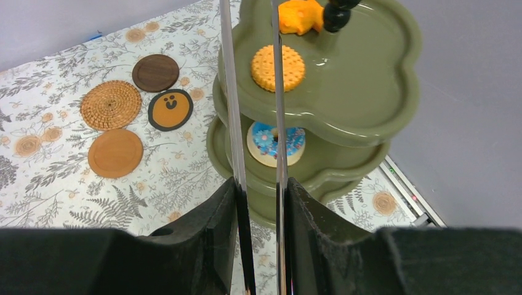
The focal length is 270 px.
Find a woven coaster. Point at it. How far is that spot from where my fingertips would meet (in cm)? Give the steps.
Where the fingertips would meet: pixel (262, 183), depth ≈ 14.9 cm
Woven coaster: pixel (111, 102), depth ≈ 49.0 cm
Ahead = object depth - fingertip depth = 49.0 - 14.9 = 34.1 cm
Right of the fingertips ≈ -28.1 cm
Down from the fingertips ≈ -10.7 cm
Total distance = √(ahead² + right² + down²) = √(34.1² + (-28.1)² + (-10.7)²) = 45.5 cm
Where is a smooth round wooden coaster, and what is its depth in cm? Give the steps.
Position in the image: (114, 155)
Opposite edges: (88, 153), (142, 153)
Size in the image = 142 - 88 = 54 px
Physical size ≈ 9.1 cm
Distance = focal length · physical size / size in the image = 270 · 9.1 / 54 = 45.5 cm
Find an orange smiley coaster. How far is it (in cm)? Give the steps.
Position in the image: (171, 106)
Opposite edges: (148, 117), (193, 102)
Size in the image = √((193 - 148)² + (117 - 102)²) = 47 px
Physical size ≈ 8.5 cm
Distance = focal length · physical size / size in the image = 270 · 8.5 / 47 = 48.8 cm
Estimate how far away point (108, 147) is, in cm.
45.6
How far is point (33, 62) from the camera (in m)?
0.519
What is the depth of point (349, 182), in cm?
45.0
